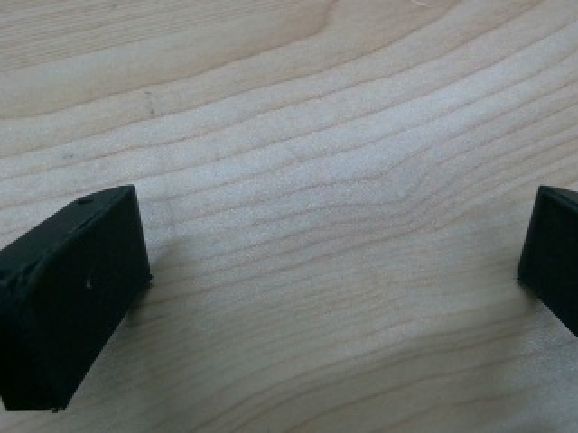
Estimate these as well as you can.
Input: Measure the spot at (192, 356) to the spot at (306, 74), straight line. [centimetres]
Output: 8.5 centimetres
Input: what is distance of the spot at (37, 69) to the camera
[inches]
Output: 4.8 inches
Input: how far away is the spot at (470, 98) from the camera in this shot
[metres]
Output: 0.115 metres
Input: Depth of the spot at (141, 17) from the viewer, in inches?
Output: 5.1 inches
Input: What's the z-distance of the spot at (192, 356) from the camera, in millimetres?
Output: 91 millimetres
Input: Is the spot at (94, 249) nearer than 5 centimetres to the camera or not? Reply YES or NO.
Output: NO
